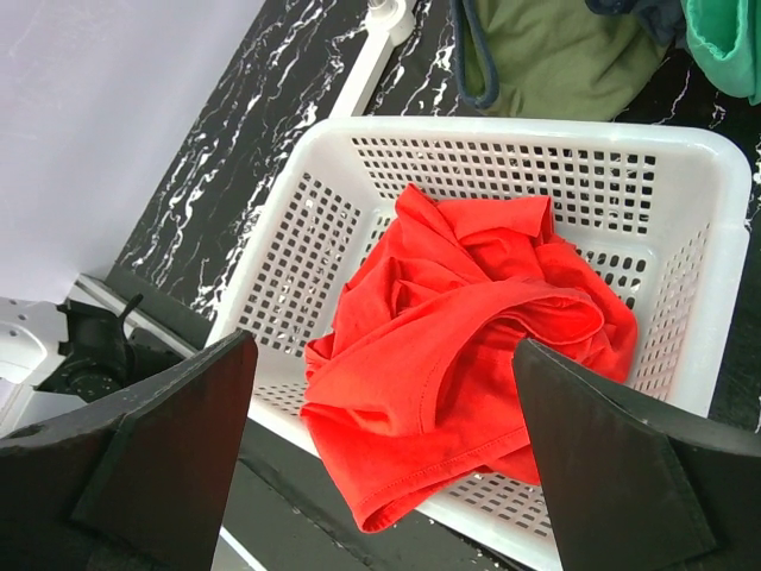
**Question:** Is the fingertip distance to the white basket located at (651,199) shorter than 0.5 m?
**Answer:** Yep

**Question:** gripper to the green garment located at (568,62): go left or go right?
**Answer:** Right

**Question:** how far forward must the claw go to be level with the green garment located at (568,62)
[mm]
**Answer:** 322 mm

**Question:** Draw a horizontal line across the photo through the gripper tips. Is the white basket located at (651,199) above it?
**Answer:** Yep

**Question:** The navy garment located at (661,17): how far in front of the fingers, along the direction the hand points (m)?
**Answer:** 0.272 m

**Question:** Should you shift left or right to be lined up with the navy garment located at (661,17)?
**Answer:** Right

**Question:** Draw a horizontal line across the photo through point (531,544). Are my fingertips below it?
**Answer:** Nope

